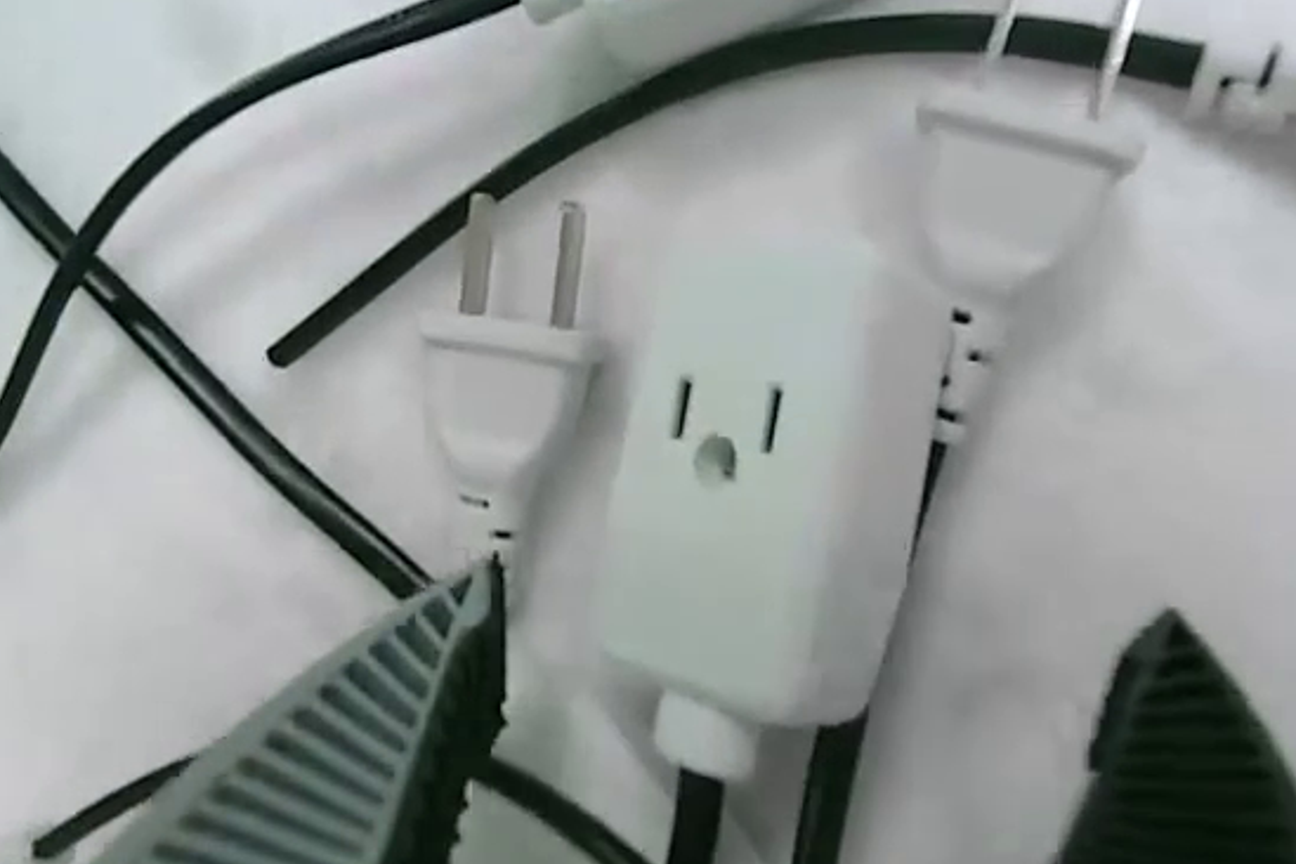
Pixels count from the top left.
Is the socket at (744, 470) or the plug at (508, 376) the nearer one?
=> The socket.
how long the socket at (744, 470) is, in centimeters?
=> 5.8 centimetres.
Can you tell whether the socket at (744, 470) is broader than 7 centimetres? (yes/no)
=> No.
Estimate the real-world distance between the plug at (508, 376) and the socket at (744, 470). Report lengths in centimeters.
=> 3.6 centimetres.
